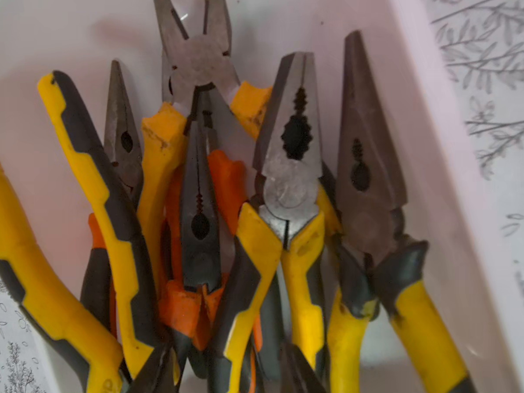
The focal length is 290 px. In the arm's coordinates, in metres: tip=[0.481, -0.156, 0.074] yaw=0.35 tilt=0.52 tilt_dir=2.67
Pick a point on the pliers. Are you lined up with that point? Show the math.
Pliers: pixel (380, 255)
Going straight down, the gripper lands at: (251, 325)
Offset right in the image ≈ 0.043 m
Offset up in the image ≈ 0.030 m
Image right, in the arm's axes = (cos(yaw), sin(yaw)) = (cos(0.35), sin(0.35)) = (0.939, 0.343)
Image up, in the arm's axes = (-sin(yaw), cos(yaw)) = (-0.343, 0.939)
Move = offset right × image right + offset up × image up = 0.043 × (0.939, 0.343) + 0.030 × (-0.343, 0.939) = (0.030, 0.043) m
Goal = tip + move = (0.481, -0.156) + (0.030, 0.043) = (0.511, -0.113) m
Distance to move = √(0.030² + 0.043²) = 0.052 m
Lined up (within 0.02 m)? 0.052 ≥ 0.02, so no
